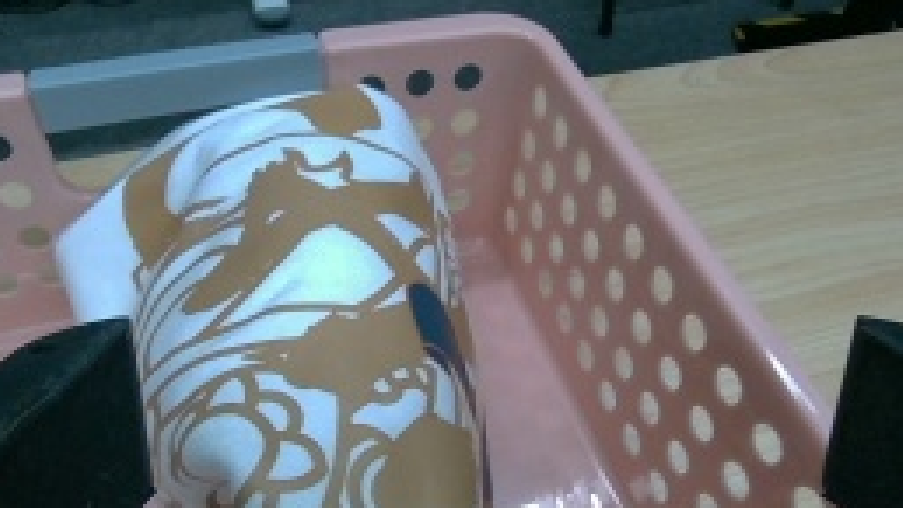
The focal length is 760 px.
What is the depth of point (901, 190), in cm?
31.2
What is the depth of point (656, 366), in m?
0.190
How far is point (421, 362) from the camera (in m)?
0.145
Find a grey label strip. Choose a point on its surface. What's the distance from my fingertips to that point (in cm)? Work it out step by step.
Where the fingertips would meet: at (492, 390), depth ~ 11.2 cm
Grey label strip: at (169, 82), depth ~ 20.6 cm
Forward = object depth - fingertip depth = 20.6 - 11.2 = 9.4 cm
Right of the fingertips ~ -7.9 cm
Down from the fingertips ~ -7.9 cm
Straight-line distance = sqrt(forward**2 + right**2 + down**2) = sqrt(9.4**2 + (-7.9)**2 + (-7.9)**2) = 14.6 cm
